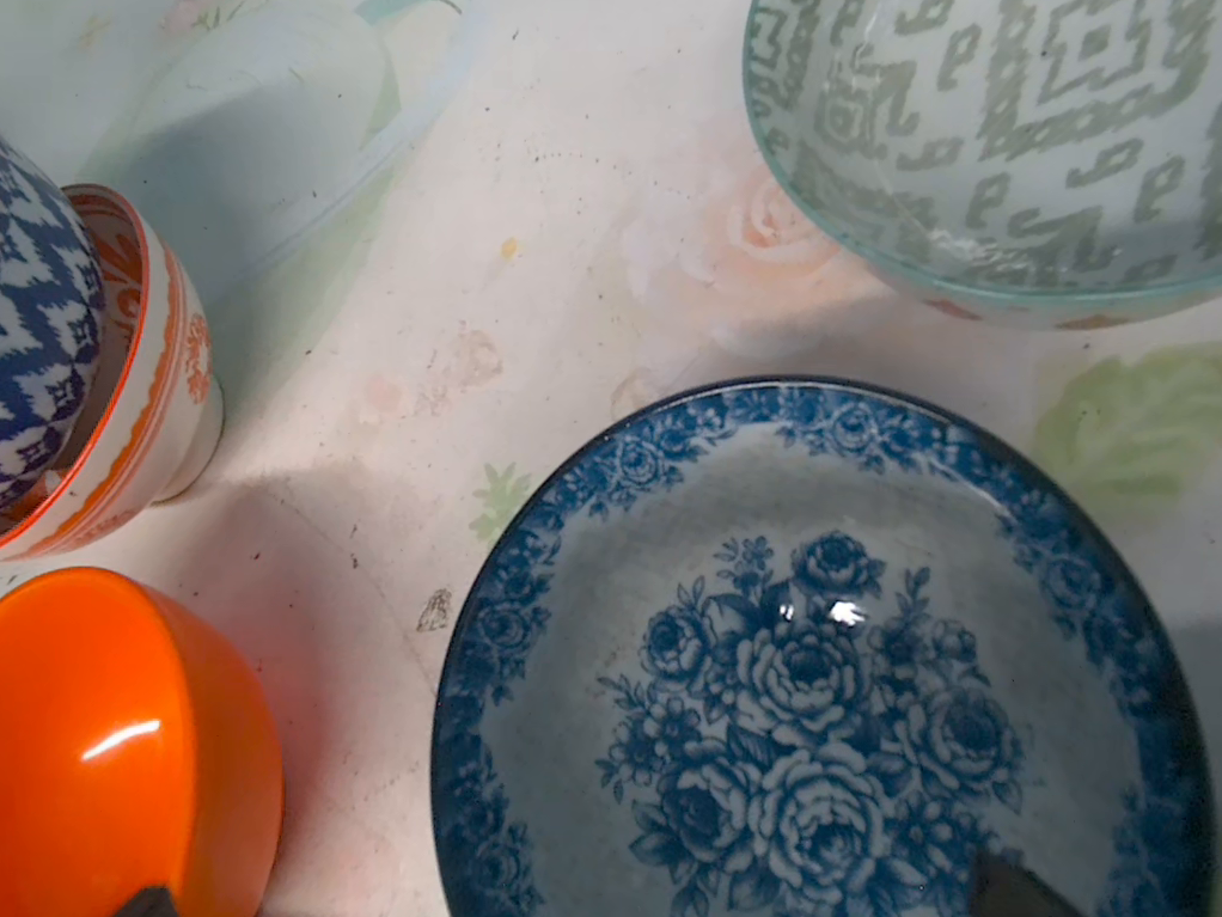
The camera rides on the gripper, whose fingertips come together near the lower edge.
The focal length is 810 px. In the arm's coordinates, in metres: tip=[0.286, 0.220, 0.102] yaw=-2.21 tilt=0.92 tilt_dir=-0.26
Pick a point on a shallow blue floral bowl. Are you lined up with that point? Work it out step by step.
Shallow blue floral bowl: at (806, 764)
Where the gripper would land if lowered straight down: (740, 860)
Error right in the picture ~ 0.015 m
Error up in the picture ~ 0.017 m
Picture right, in the arm's axes = (cos(yaw), sin(yaw)) = (cos(-2.21), sin(-2.21)) = (-0.597, -0.803)
Picture up, in the arm's axes = (-sin(yaw), cos(yaw)) = (0.803, -0.597)
Move = error right * picture right + error up * picture up = 0.015 * (-0.597, -0.803) + 0.017 * (0.803, -0.597) = (0.005, -0.022) m
Target = tip + move = (0.286, 0.220) + (0.005, -0.022) = (0.291, 0.198) m
Distance to move = sqrt(0.005**2 + (-0.022)**2) = 0.023 m
Lined up (within 0.02 m)? 0.023 >= 0.02, so no
